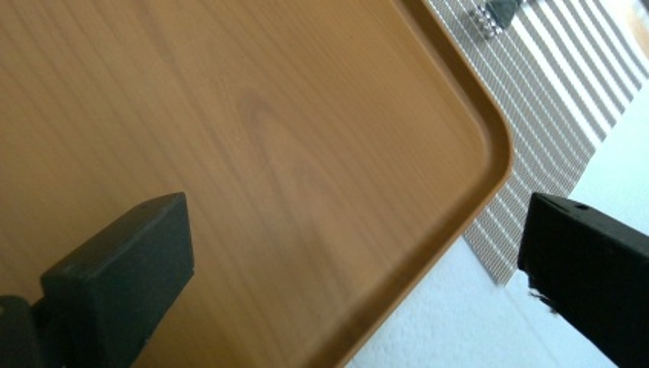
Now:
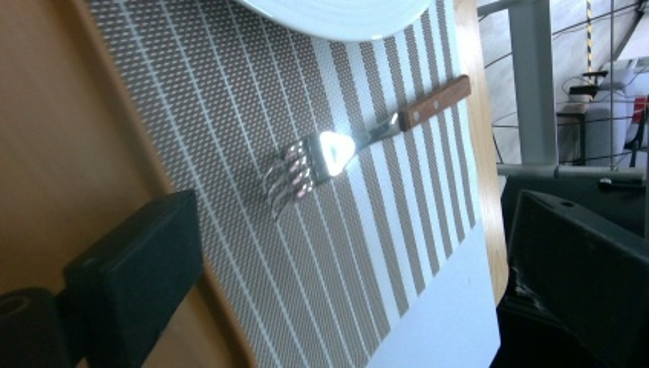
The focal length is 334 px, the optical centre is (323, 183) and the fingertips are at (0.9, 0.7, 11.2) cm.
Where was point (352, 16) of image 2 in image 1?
out of view
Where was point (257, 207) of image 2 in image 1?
[466, 43]
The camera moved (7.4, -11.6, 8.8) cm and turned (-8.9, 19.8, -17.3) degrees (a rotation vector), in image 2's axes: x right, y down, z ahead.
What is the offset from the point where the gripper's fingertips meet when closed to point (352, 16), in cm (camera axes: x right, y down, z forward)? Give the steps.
Same point in image 1: out of view, so can't triangulate
Estimated depth ≈ 12.5 cm
Right of the camera = (x - centre x) * depth / focal length = (352 - 323) * 12.5 / 334 = 1.1 cm
Down from the camera = (y - centre y) * depth / focal length = (16 - 183) * 12.5 / 334 = -6.2 cm
From the fingertips = (right, down, depth) - fingertips = (1.1, -6.2, 12.5) - (0.9, 0.7, 11.2) = (0.2, -6.9, 1.3) cm
Between the fingers? no
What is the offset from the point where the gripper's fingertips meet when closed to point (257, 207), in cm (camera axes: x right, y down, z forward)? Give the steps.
Same point in image 1: (466, 43)
Lens distortion: small
With the camera's turn undone = (466, 43) rotated by (8.9, -19.8, 17.3) degrees = (390, 28)
Shift in y = 28 - 207 = -179 px
Pixels from centre = 28 - 183 = -155 px
Depth = (focal length * move down - pixels from centre * move ahead) / shift = (334 * (-11.6) - (-155) * 8.8) / (-179) = (-3874.4 - (-1364)) / (-179) = -2510.4 / (-179) = 14.0 cm
Right of the camera = (x - centre x) * depth / focal length = (257 - 323) * 14.0 / 334 = -2.8 cm
Down from the camera = (y - centre y) * depth / focal length = (207 - 183) * 14.0 / 334 = 1.0 cm
From the fingertips = (right, down, depth) - fingertips = (-2.8, 1.0, 14.0) - (0.9, 0.7, 11.2) = (-3.7, 0.3, 2.8) cm
Between the fingers? no
